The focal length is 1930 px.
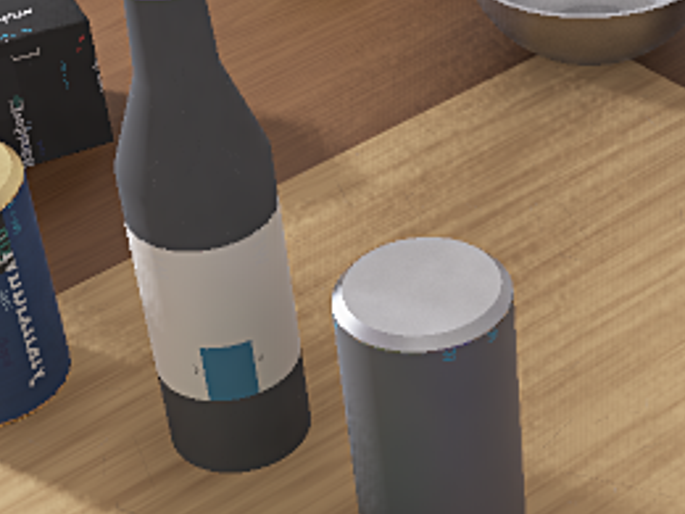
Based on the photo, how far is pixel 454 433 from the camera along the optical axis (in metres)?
0.696

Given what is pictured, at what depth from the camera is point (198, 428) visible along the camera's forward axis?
79.5 centimetres

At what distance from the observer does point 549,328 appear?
0.861m

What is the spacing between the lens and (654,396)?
817 millimetres

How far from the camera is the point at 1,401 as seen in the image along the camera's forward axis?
0.832m

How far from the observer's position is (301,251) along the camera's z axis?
3.037 feet
